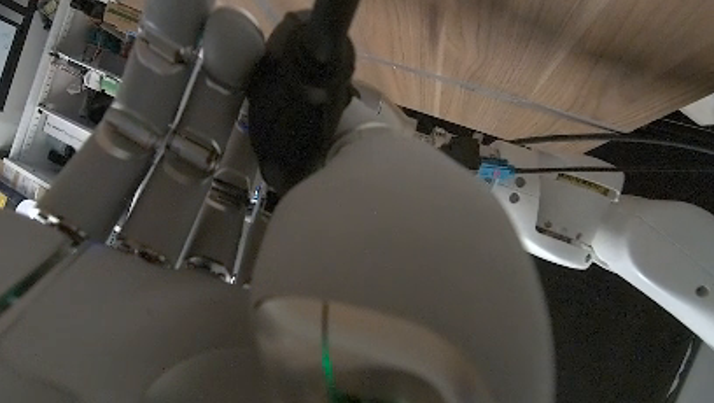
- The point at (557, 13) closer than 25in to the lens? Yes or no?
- Yes
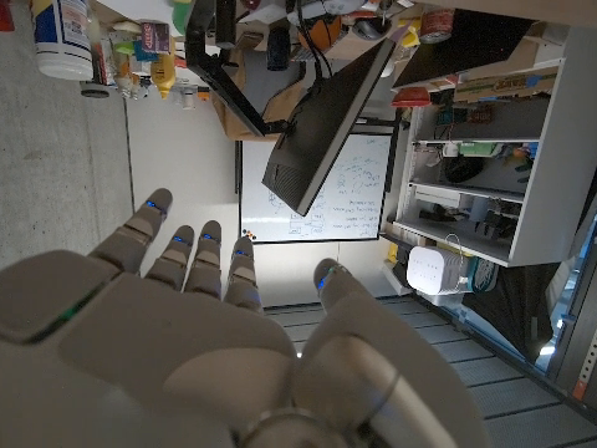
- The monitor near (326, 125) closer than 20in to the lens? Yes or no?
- No
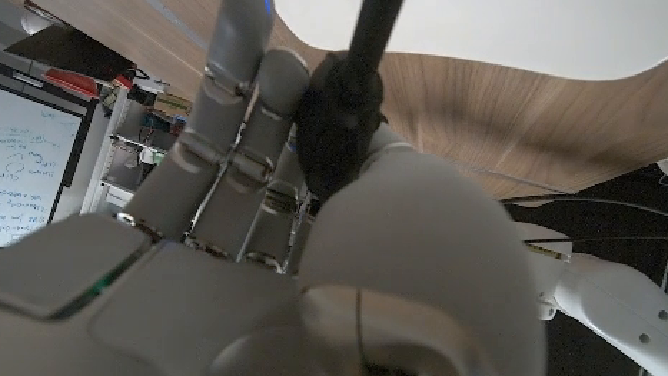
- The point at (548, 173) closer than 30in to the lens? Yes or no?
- Yes
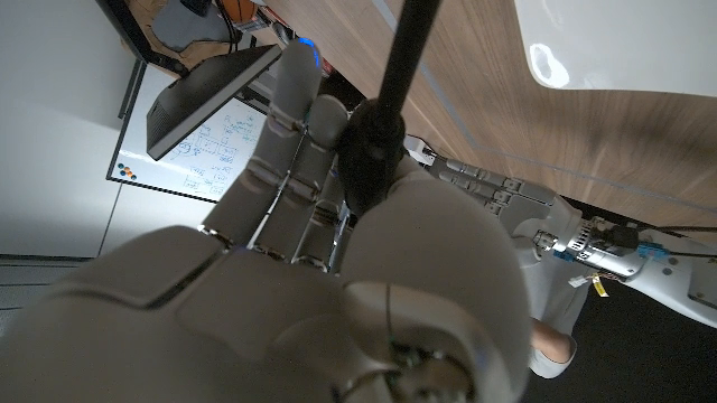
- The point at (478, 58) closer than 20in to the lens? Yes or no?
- Yes
